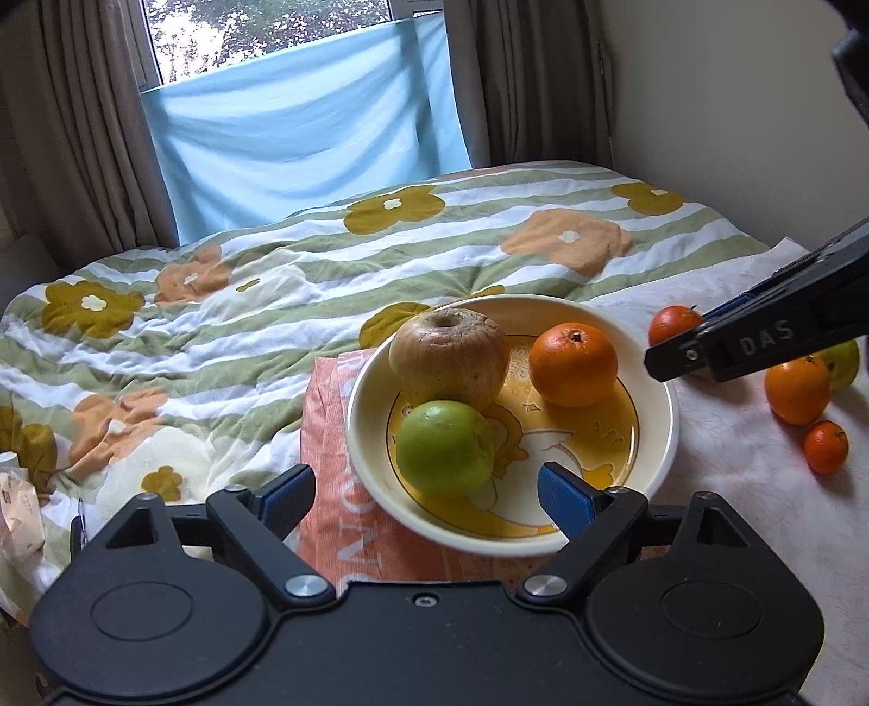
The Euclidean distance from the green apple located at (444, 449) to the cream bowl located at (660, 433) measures 12.4 centimeters.
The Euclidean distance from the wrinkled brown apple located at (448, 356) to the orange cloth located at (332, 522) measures 11.3 centimeters.
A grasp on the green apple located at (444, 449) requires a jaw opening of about 5.1 centimeters.
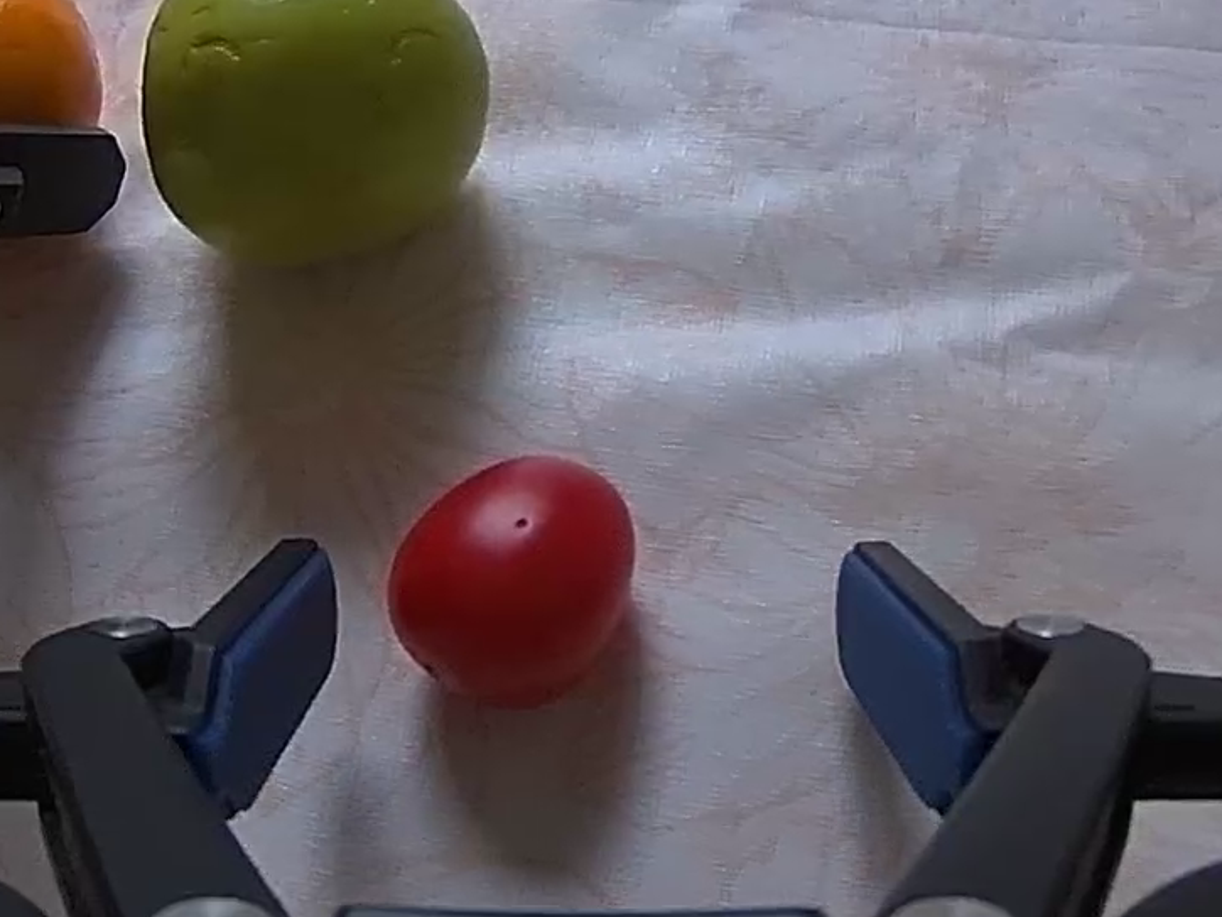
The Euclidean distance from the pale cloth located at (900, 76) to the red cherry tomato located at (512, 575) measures 11.7 centimeters.
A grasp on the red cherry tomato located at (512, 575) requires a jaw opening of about 3.5 centimeters.
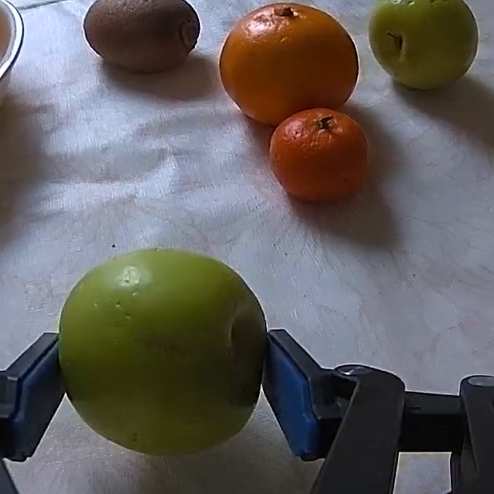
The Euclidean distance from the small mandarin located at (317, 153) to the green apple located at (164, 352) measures 11.8 centimeters.
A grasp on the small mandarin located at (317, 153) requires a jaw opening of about 3.8 centimeters.
